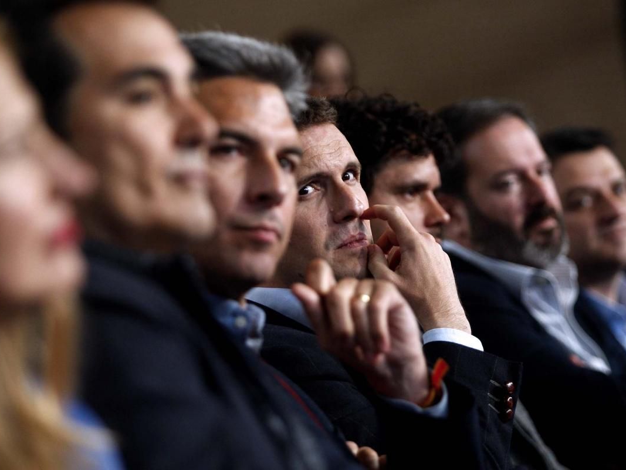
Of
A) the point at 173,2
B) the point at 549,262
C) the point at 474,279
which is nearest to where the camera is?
the point at 474,279

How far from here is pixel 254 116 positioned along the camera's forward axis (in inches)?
117

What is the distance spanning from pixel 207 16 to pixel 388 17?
2.56 metres

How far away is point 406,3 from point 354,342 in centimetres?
1221

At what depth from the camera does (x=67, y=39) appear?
2.30 metres

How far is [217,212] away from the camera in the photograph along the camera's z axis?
9.22 ft

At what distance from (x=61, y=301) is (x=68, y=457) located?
0.17 meters

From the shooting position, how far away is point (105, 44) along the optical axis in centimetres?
233

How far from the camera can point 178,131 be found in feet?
7.90

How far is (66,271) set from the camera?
189cm

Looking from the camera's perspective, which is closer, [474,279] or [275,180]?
[275,180]

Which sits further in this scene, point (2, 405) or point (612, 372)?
point (612, 372)

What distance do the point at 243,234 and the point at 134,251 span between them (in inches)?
21.6

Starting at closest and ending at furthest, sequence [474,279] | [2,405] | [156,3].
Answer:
[2,405]
[156,3]
[474,279]

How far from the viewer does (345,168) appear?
4.06 meters

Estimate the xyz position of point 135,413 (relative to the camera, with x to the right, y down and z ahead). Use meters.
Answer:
(-0.18, 0.18, 1.90)

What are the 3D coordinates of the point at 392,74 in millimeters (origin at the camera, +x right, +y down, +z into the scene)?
(633, -1269, 15176)

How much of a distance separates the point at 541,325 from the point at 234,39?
7.29 feet

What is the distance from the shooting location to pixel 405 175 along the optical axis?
4842 mm

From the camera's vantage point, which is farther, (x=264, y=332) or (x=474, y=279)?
(x=474, y=279)

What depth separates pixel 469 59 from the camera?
50.2ft

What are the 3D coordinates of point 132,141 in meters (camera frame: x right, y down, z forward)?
(-0.22, -0.11, 2.31)

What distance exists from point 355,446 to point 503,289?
2158mm
